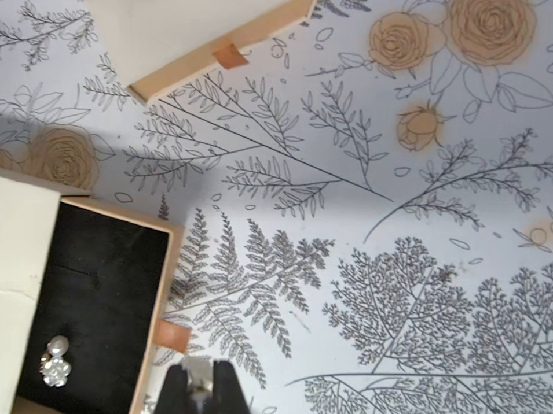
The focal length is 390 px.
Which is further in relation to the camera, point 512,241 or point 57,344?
point 512,241

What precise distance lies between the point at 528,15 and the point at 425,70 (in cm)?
5.0

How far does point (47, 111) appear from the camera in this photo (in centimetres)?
17.8

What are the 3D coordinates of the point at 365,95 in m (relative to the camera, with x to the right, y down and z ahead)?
(0.040, -0.050, 0.193)

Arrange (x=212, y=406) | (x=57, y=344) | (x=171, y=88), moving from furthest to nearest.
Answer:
(x=171, y=88) > (x=57, y=344) > (x=212, y=406)

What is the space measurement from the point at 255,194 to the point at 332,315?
0.063 m

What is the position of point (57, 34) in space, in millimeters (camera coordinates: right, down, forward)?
(-112, -83, 176)

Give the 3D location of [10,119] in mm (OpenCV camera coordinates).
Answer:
(-137, -41, 176)

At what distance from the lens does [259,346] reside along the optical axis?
0.192 metres

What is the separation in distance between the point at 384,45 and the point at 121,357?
0.179 meters

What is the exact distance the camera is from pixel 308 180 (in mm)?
191

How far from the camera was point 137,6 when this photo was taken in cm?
14.6

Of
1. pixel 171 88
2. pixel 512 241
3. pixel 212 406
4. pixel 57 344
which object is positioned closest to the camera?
pixel 212 406

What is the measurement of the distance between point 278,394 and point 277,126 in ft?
0.382

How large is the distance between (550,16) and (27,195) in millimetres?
243

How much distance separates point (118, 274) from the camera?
0.544 feet

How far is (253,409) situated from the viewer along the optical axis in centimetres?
19.3

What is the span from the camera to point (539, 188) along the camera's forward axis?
20.1cm

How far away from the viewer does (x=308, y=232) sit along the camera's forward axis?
19.2cm

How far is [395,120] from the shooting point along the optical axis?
194 millimetres

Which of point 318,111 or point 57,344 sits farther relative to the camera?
point 318,111

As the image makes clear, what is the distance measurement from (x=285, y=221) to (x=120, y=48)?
104 millimetres

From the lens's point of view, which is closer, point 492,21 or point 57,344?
point 57,344
